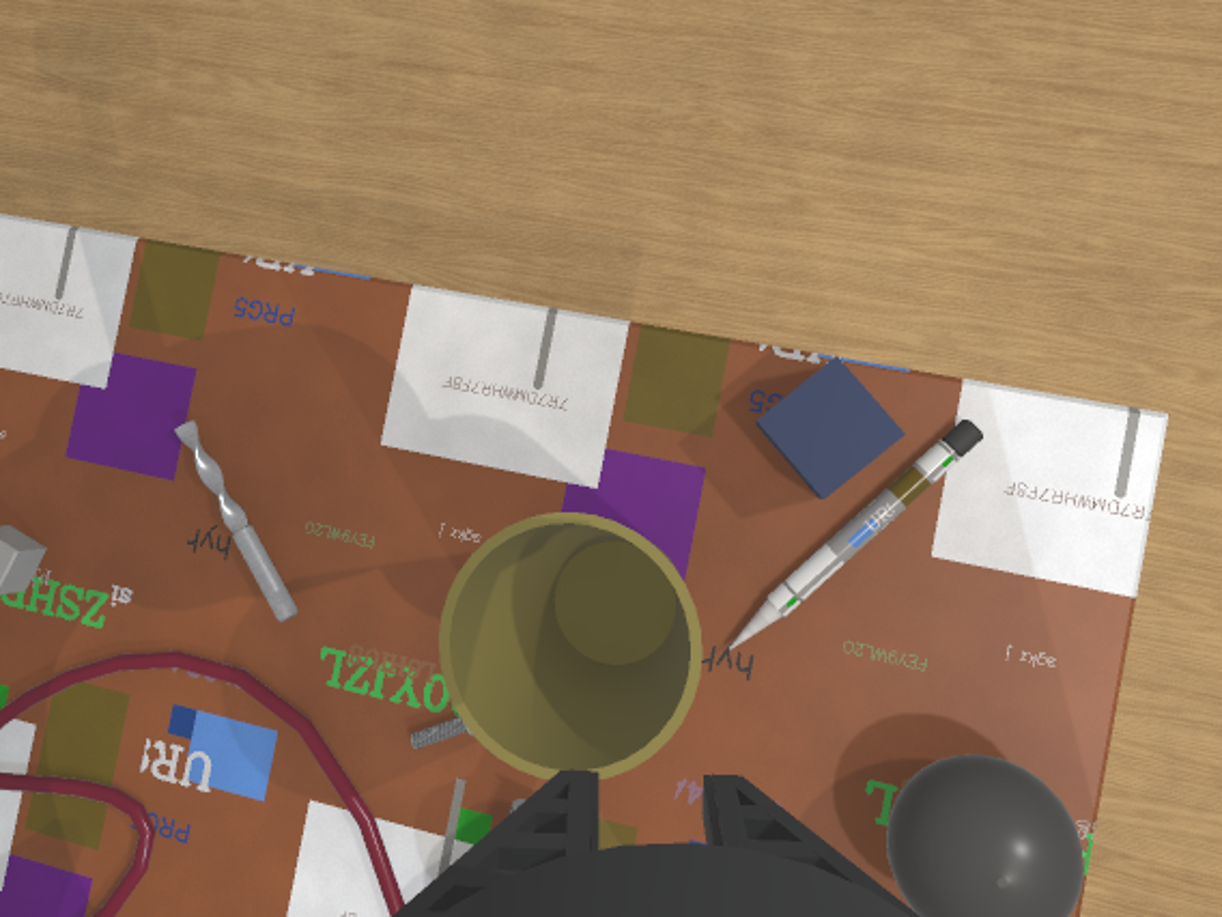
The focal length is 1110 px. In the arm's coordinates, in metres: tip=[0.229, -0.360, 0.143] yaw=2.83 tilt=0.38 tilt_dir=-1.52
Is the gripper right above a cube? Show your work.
Cube: pixel (829, 429)
Where the gripper would land: (689, 670)
Offset right in the picture: about 0.040 m
Offset up in the picture: about 0.066 m
Picture right, in the arm's axes = (cos(yaw), sin(yaw)) = (cos(2.83), sin(2.83)) = (-0.952, 0.307)
Picture up, in the arm's axes = (-sin(yaw), cos(yaw)) = (-0.307, -0.952)
Move = offset right * picture right + offset up * picture up = 0.040 * (-0.952, 0.307) + 0.066 * (-0.307, -0.952) = (-0.058, -0.051) m
Target = tip + move = (0.229, -0.360) + (-0.058, -0.051) = (0.171, -0.411) m
Distance to move = sqrt((-0.058)^2 + (-0.051)^2) = 0.077 m
Lined up (within 0.02 m)? 0.077 >= 0.02, so no
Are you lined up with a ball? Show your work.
Ball: pixel (984, 842)
Where the gripper would land: (689, 670)
Offset right in the picture: about 0.081 m
Offset up in the picture: about -0.054 m
Picture right, in the arm's axes = (cos(yaw), sin(yaw)) = (cos(2.83), sin(2.83)) = (-0.952, 0.307)
Picture up, in the arm's axes = (-sin(yaw), cos(yaw)) = (-0.307, -0.952)
Move = offset right * picture right + offset up * picture up = 0.081 * (-0.952, 0.307) + (-0.054) * (-0.307, -0.952) = (-0.061, 0.076) m
Target = tip + move = (0.229, -0.360) + (-0.061, 0.076) = (0.168, -0.284) m
Distance to move = sqrt((-0.061)^2 + 0.076^2) = 0.097 m
Lined up (within 0.02 m)? 0.097 >= 0.02, so no
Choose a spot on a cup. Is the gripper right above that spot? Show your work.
Cup: pixel (571, 646)
Where the gripper would land: (689, 670)
Offset right in the picture: about -0.048 m
Offset up in the picture: about -0.011 m (as if seen from straight overhead; perspective puts the point's pixel above the landing spot)
Picture right, in the arm's axes = (cos(yaw), sin(yaw)) = (cos(2.83), sin(2.83)) = (-0.952, 0.307)
Picture up, in the arm's axes = (-sin(yaw), cos(yaw)) = (-0.307, -0.952)
Move = offset right * picture right + offset up * picture up = -0.048 * (-0.952, 0.307) + (-0.011) * (-0.307, -0.952) = (0.049, -0.004) m
Target = tip + move = (0.229, -0.360) + (0.049, -0.004) = (0.278, -0.364) m
Distance to move = sqrt(0.049^2 + (-0.004)^2) = 0.049 m
Lined up (within 0.02 m)? 0.049 >= 0.02, so no
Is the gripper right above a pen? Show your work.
Pen: pixel (863, 526)
Where the gripper would land: (689, 670)
Offset right in the picture: about 0.052 m
Offset up in the picture: about 0.035 m
Picture right, in the arm's axes = (cos(yaw), sin(yaw)) = (cos(2.83), sin(2.83)) = (-0.952, 0.307)
Picture up, in the arm's axes = (-sin(yaw), cos(yaw)) = (-0.307, -0.952)
Move = offset right * picture right + offset up * picture up = 0.052 * (-0.952, 0.307) + 0.035 * (-0.307, -0.952) = (-0.060, -0.017) m
Target = tip + move = (0.229, -0.360) + (-0.060, -0.017) = (0.169, -0.377) m
Distance to move = sqrt((-0.060)^2 + (-0.017)^2) = 0.062 m
Lined up (within 0.02 m)? 0.062 >= 0.02, so no
